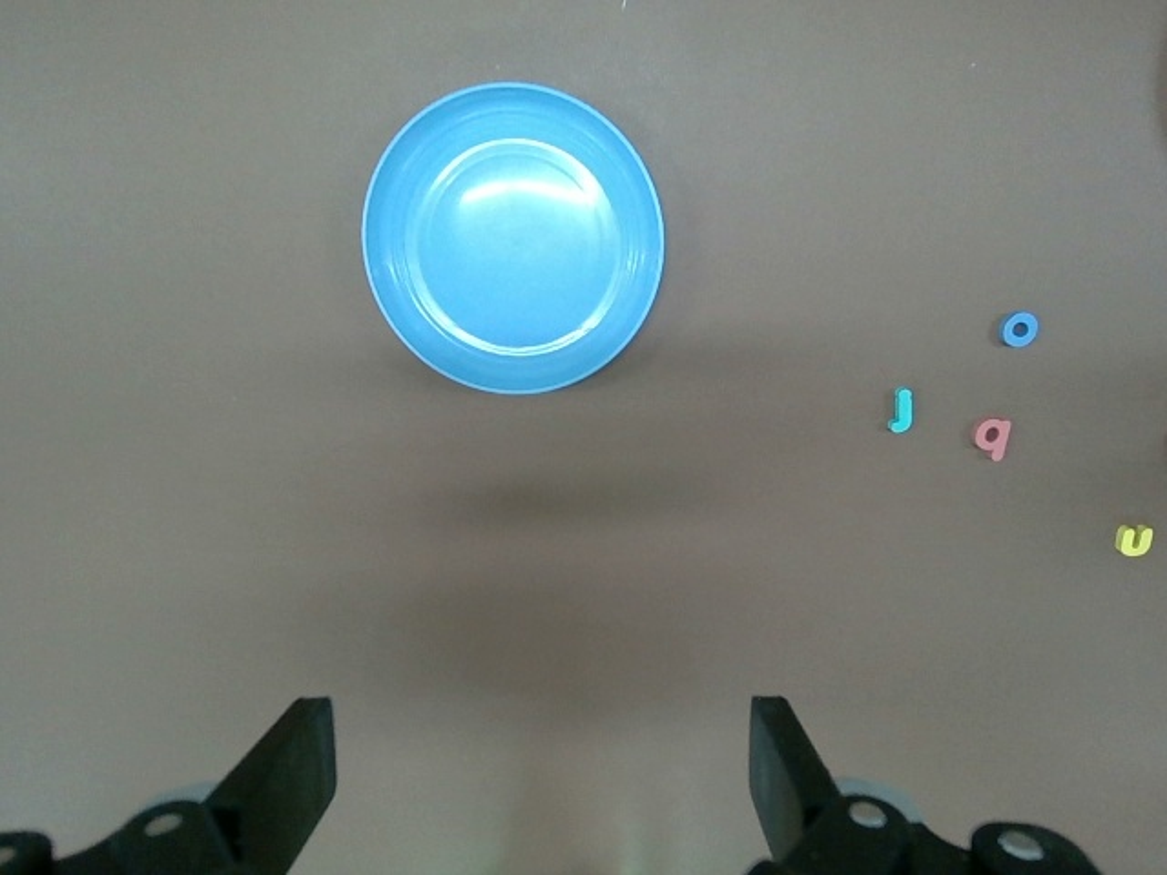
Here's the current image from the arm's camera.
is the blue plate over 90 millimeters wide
Yes.
